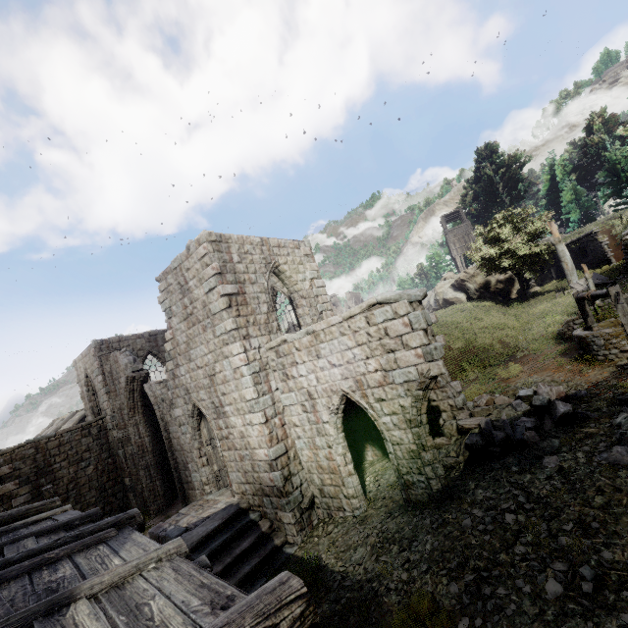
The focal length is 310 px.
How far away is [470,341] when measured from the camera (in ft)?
55.5

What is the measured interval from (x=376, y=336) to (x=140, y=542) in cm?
653

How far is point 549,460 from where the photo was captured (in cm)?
733

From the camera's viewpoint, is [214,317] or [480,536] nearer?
[480,536]

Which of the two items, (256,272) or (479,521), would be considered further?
(256,272)

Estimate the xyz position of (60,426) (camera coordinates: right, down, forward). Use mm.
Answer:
(-22568, 9996, 27938)

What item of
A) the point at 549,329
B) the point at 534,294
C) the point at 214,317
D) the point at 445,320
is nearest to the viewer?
the point at 214,317

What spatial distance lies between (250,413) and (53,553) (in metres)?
6.56

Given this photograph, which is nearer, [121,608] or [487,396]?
[121,608]

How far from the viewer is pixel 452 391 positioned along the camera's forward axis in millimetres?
10781

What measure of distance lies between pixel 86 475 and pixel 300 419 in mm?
15371

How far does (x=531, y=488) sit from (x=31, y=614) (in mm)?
8534

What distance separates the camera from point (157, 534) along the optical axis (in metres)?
11.4

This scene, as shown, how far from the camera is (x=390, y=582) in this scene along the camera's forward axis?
6668mm

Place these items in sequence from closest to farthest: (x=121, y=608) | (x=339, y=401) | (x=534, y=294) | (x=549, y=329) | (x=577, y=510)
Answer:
(x=121, y=608) → (x=577, y=510) → (x=339, y=401) → (x=549, y=329) → (x=534, y=294)

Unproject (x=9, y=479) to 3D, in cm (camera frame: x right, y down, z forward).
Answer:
(-1537, 834, 1584)

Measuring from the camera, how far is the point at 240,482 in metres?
11.8

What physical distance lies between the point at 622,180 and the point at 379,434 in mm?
43696

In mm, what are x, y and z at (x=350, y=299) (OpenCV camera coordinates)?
(6764, -2615, 57719)

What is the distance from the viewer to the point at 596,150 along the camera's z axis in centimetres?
3541

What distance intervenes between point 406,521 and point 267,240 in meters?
11.1

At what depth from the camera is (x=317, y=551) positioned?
30.2 feet

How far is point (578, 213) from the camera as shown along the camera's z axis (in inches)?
1431
